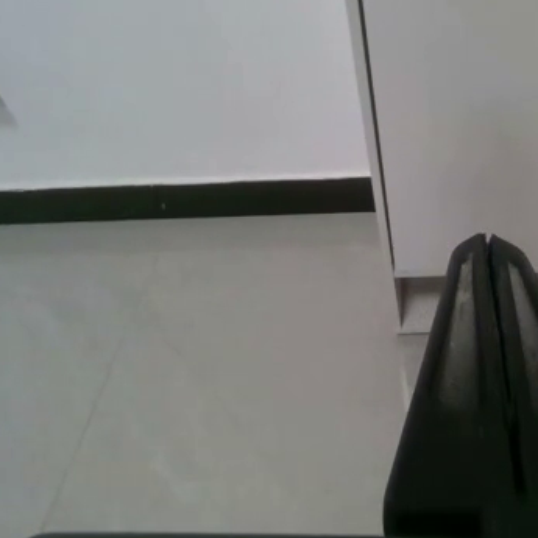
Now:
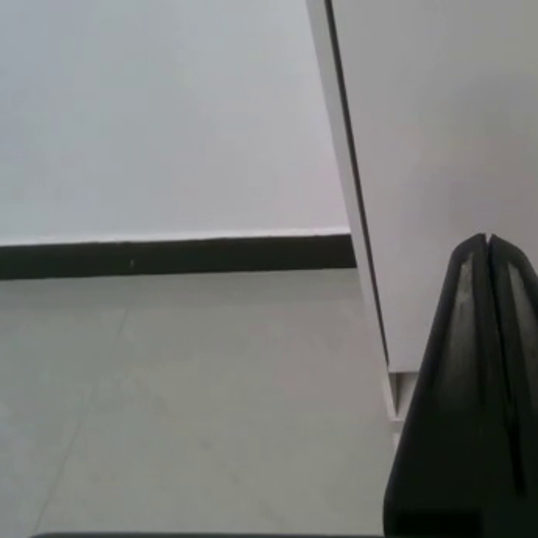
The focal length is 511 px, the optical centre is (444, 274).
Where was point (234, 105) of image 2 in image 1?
[261, 54]
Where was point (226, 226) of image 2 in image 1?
[249, 170]
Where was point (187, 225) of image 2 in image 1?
[215, 169]
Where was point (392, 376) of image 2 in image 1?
[397, 282]
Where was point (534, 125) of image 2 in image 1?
[515, 33]
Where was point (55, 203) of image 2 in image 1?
[98, 148]
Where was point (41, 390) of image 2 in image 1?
[86, 313]
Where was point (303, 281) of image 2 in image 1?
[317, 222]
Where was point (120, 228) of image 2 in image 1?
[155, 172]
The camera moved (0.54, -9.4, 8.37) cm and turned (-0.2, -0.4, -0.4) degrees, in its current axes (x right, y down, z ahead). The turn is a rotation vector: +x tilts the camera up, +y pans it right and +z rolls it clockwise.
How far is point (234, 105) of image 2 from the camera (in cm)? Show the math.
In image 1: (261, 54)
Lens distortion: small
Without the rotation = (261, 54) rotated by (0.2, 0.4, 0.4) degrees = (266, 51)
Parallax in y = 51 - 105 = -54 px
Pixels from centre = 51 - 274 = -223 px
Depth = (focal length * move down - pixels from centre * move ahead) / parallax = (511 * (-9.4) - (-223) * 8.37) / (-54) = (-4803.4 - (-1866.51)) / (-54) = -2936.89 / (-54) = 54.4 cm
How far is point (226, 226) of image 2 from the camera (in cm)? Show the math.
In image 1: (249, 170)
Lens distortion: small
Without the rotation = (249, 170) rotated by (0.2, 0.4, 0.4) degrees = (254, 167)
Parallax in y = 167 - 226 = -59 px
Pixels from centre = 167 - 274 = -107 px
Depth = (focal length * move down - pixels from centre * move ahead) / parallax = (511 * (-9.4) - (-107) * 8.37) / (-59) = (-4803.4 - (-895.59)) / (-59) = -3907.81 / (-59) = 66.2 cm
